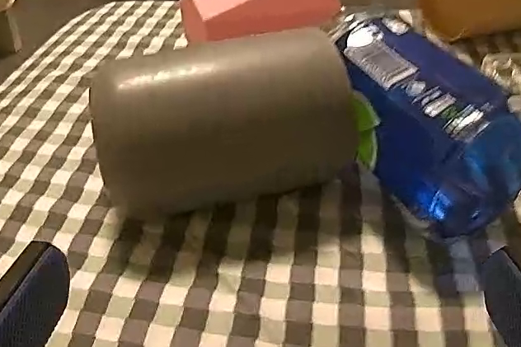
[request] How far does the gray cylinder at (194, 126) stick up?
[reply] 6.6 centimeters.
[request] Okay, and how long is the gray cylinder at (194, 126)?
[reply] 10.1 centimeters.
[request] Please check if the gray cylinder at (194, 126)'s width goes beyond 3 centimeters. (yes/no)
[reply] Yes.
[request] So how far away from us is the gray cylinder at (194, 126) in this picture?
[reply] 19.0 centimeters.
